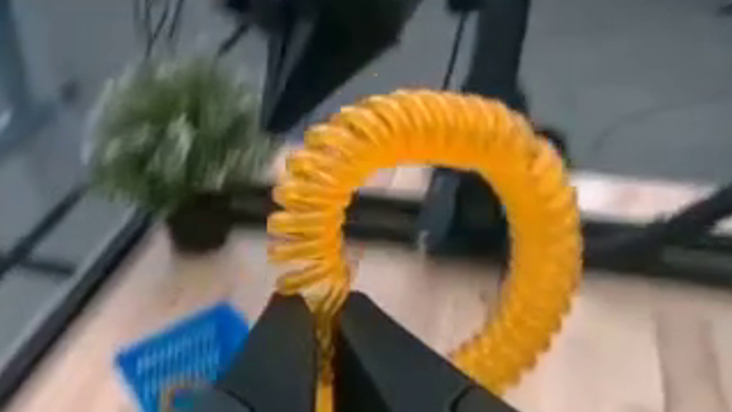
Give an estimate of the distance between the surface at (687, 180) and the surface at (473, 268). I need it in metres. 2.023 metres
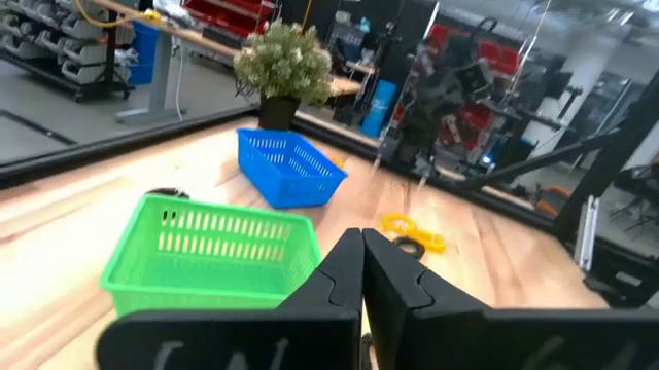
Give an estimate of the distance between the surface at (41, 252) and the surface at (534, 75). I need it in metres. 4.802 metres
